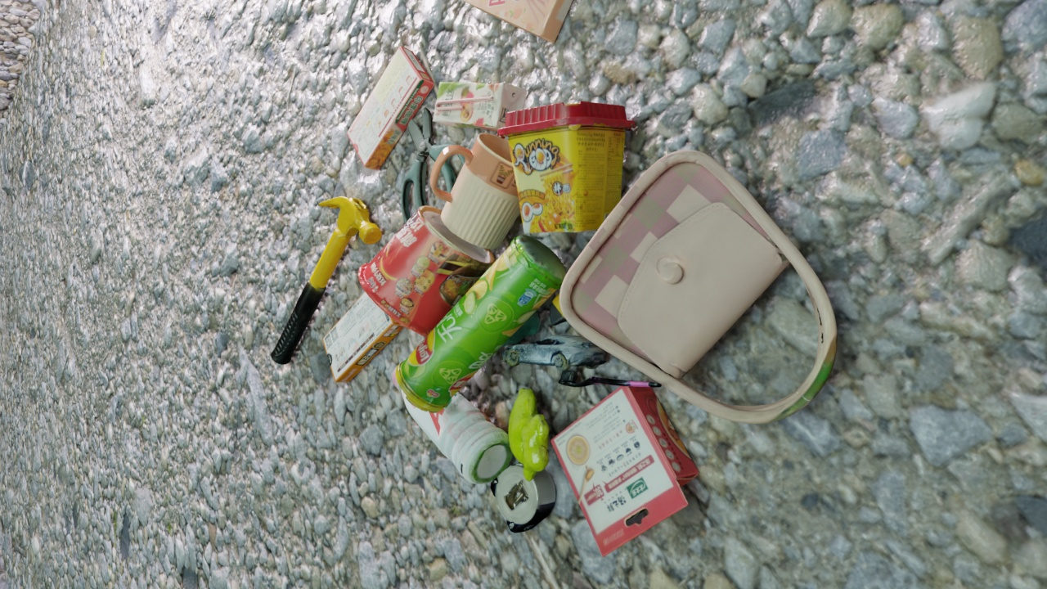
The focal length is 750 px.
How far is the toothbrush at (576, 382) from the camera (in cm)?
72.8
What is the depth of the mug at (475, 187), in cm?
84.6
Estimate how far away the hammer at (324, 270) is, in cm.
112.8
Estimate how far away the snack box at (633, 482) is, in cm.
72.6
